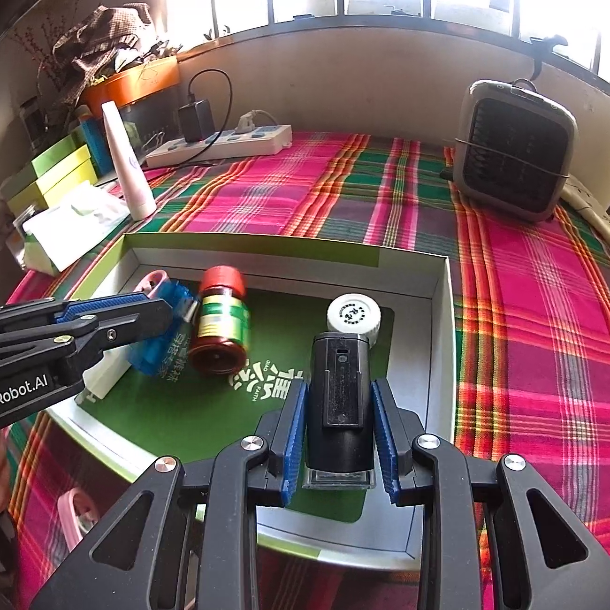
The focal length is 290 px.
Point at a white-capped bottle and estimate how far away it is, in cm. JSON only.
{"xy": [354, 317], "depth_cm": 14.2}
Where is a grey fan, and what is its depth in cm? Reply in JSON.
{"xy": [516, 150], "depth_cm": 19.4}
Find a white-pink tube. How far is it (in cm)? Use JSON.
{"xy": [125, 160], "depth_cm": 20.2}
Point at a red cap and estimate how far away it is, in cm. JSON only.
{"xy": [223, 279], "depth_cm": 14.0}
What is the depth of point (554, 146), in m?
0.168
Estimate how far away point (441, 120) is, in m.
0.357
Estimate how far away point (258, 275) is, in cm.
18.3
